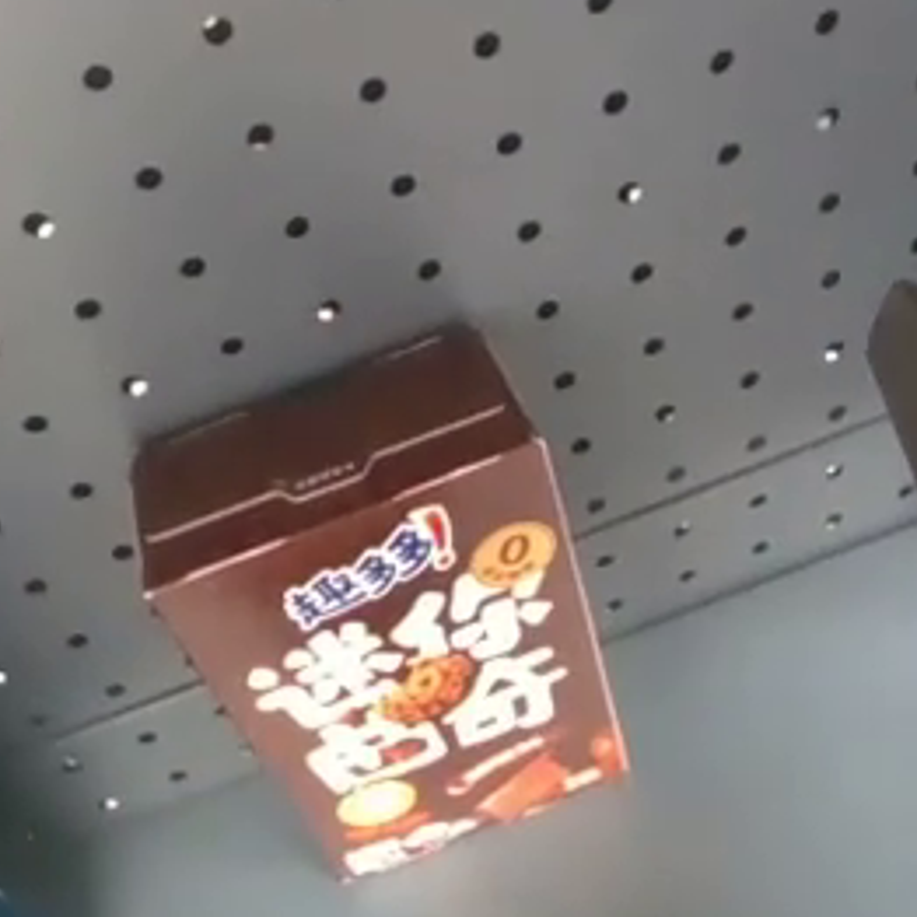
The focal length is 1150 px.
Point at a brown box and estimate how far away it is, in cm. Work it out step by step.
Position in the image: (362, 589)
Edge pixels: (207, 678), (564, 543)
Span in the image = √((564 - 207)² + (678 - 543)²) = 382 px
Real span ≈ 8.7 cm
Distance = focal length × real span / span in the image = 1150 × 8.7 / 382 = 26.2 cm
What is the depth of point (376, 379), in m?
0.268
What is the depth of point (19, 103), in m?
0.220
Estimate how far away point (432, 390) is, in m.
0.259
